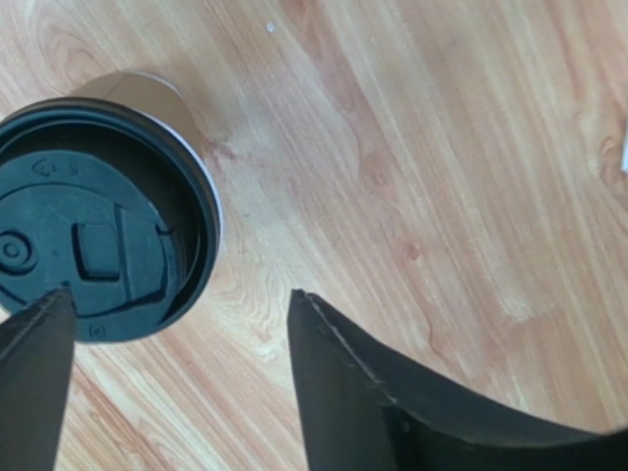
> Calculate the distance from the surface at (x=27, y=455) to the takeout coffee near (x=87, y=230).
Approximately 10.0 cm.
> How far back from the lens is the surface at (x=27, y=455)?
Approximately 9.8 cm.
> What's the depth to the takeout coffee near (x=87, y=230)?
Approximately 18.7 cm.
